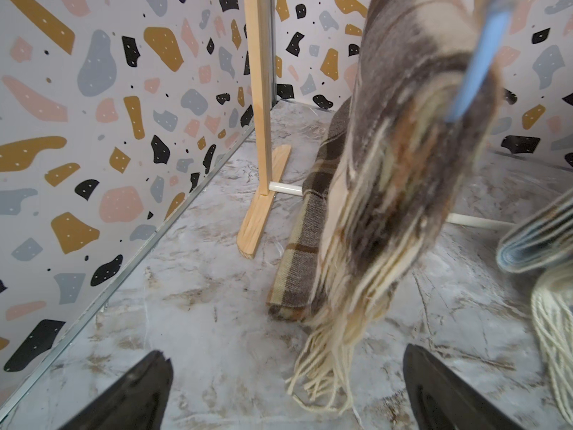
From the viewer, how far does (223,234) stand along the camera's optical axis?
1.090 feet

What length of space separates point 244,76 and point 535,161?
0.57 m

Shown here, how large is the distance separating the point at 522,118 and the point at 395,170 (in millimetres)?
532

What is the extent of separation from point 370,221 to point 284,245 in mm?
223

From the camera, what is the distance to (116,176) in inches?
12.69

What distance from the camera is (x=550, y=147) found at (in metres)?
0.44

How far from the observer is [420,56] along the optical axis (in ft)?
0.26

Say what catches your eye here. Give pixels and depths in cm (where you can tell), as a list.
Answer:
- pale blue plaid scarf (572,230): 21.7 cm
- thin blue hanger (476,74)
- brown plaid scarf (405,157): 8.2 cm

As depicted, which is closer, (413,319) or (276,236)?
(413,319)

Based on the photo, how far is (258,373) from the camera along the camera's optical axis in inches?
9.21

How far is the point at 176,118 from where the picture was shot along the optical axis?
387 millimetres

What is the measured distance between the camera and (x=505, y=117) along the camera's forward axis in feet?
1.44

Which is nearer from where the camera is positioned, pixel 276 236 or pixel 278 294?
pixel 278 294

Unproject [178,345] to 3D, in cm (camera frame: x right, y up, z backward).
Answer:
(-11.4, -12.9, -24.9)

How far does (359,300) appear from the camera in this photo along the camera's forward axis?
13.5cm

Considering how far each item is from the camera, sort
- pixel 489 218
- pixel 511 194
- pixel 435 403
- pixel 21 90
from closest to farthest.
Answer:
pixel 435 403 → pixel 21 90 → pixel 489 218 → pixel 511 194

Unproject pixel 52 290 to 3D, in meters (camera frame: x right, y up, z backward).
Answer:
(-0.274, -0.083, -0.280)

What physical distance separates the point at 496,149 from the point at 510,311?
33.6 cm
